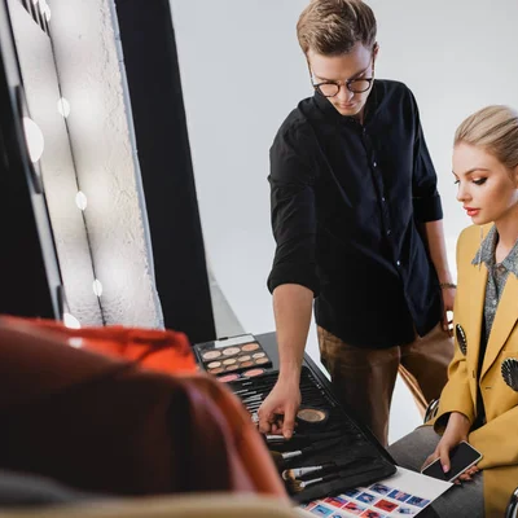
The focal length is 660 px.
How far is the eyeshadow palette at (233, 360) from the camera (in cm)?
141.7
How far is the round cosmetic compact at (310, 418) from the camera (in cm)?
115.0
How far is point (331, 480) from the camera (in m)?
0.96
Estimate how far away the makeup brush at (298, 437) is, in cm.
107.7
